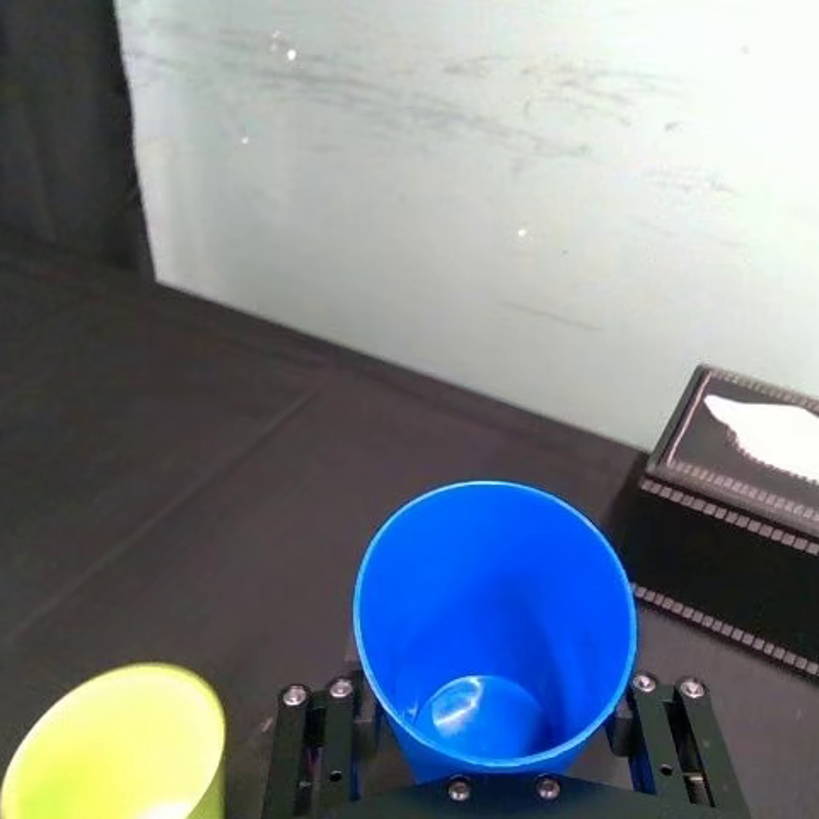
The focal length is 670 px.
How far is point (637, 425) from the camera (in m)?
0.798
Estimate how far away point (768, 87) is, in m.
0.574
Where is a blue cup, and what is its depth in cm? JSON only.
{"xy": [497, 633], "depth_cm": 18.7}
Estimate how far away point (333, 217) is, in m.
0.864
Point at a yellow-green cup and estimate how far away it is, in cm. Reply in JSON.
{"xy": [115, 751], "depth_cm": 24.1}
